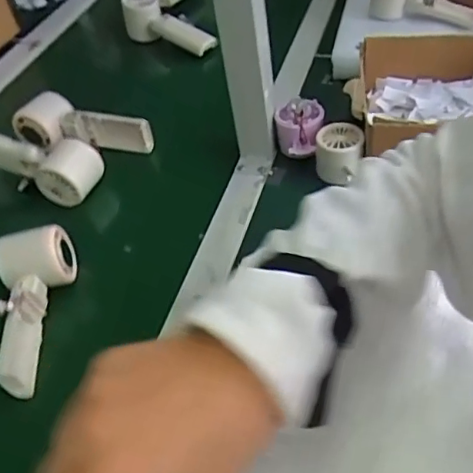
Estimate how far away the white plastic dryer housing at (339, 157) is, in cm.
60.8
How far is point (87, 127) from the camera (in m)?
0.633
